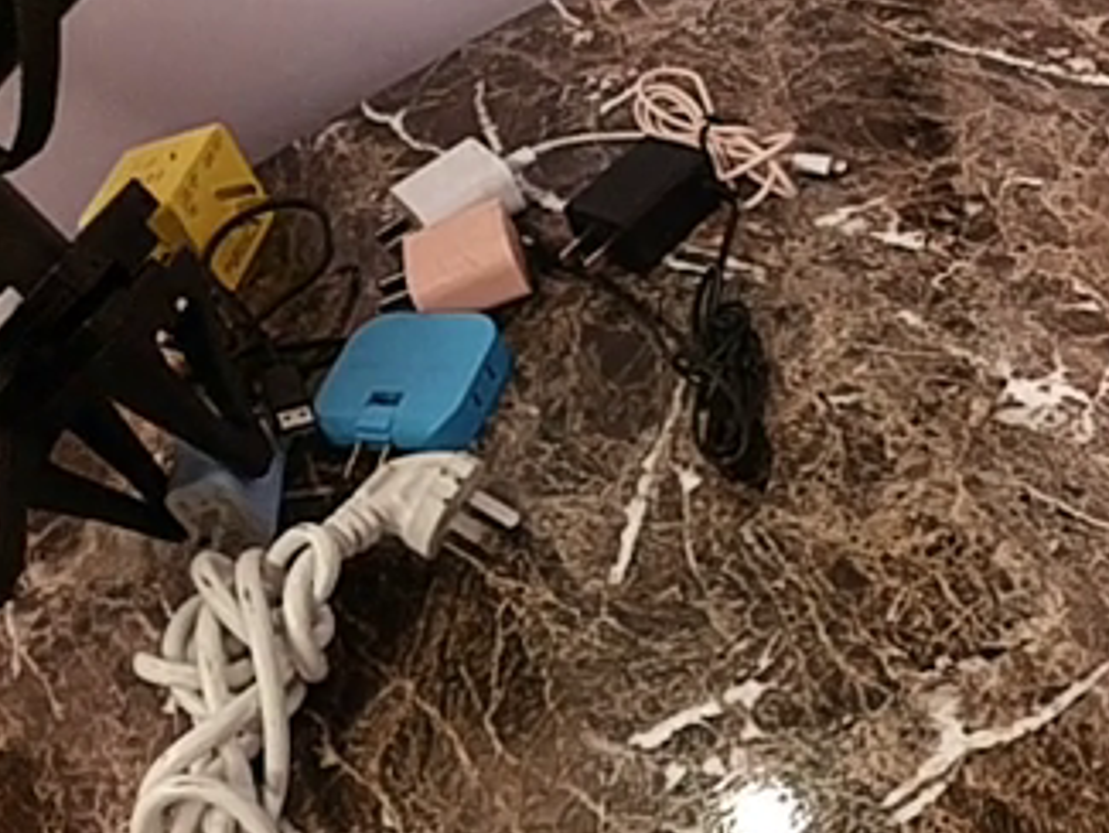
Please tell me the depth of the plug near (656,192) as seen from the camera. Depth: 16.4 inches.
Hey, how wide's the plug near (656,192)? Something like 2.2 inches.
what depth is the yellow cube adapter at 18.5 inches.
